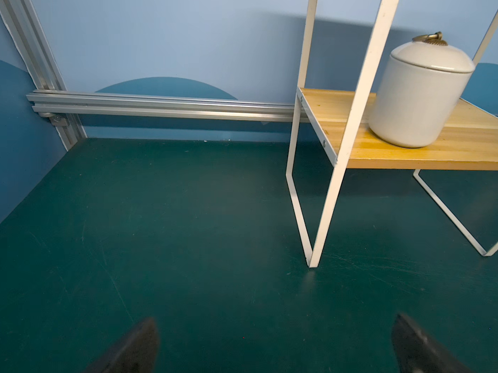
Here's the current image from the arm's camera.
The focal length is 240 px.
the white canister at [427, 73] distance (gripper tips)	22.3cm
